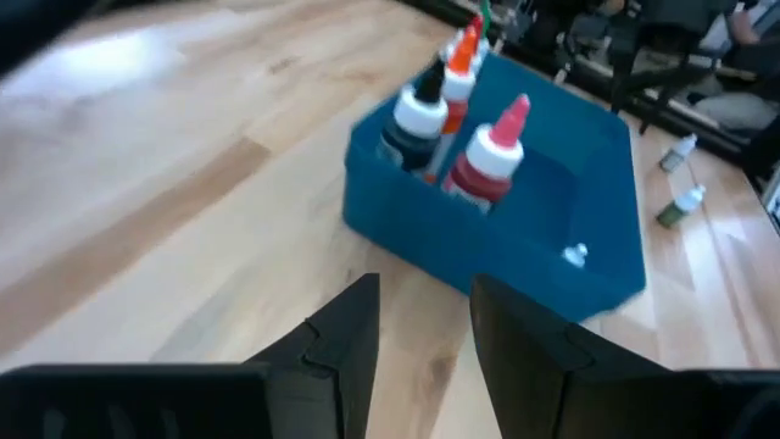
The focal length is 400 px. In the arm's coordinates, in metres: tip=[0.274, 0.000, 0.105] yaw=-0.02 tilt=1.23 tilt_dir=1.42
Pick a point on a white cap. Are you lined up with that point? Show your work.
White cap: pixel (494, 159)
Spot straight below the gripper: below the picture
Error right in the picture ≈ 0.047 m
Error up in the picture ≈ 0.106 m
Picture right, in the arm's axes = (cos(yaw), sin(yaw)) = (cos(-0.02), sin(-0.02)) = (1.000, -0.020)
Picture up, in the arm's axes = (-sin(yaw), cos(yaw)) = (0.020, 1.000)
Move = error right × picture right + error up × picture up = 0.047 × (1.000, -0.020) + 0.106 × (0.020, 1.000) = (0.049, 0.105) m
Goal = tip + move = (0.274, 0.000) + (0.049, 0.105) = (0.323, 0.105) m
Length of the move = √(0.049² + 0.105²) = 0.116 m
Lined up (within 0.02 m)? 0.116 ≥ 0.02, so no
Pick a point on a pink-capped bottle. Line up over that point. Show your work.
Pink-capped bottle: pixel (478, 182)
Spot straight below the gripper: below the picture
Error right in the picture ≈ 0.046 m
Error up in the picture ≈ 0.105 m
Picture right, in the arm's axes = (cos(yaw), sin(yaw)) = (cos(-0.02), sin(-0.02)) = (1.000, -0.020)
Picture up, in the arm's axes = (-sin(yaw), cos(yaw)) = (0.020, 1.000)
Move = error right × picture right + error up × picture up = 0.046 × (1.000, -0.020) + 0.105 × (0.020, 1.000) = (0.048, 0.104) m
Goal = tip + move = (0.274, 0.000) + (0.048, 0.104) = (0.322, 0.104) m
Length of the move = √(0.048² + 0.104²) = 0.115 m
Lined up before moving (within 0.02 m)? 0.115 ≥ 0.02, so no
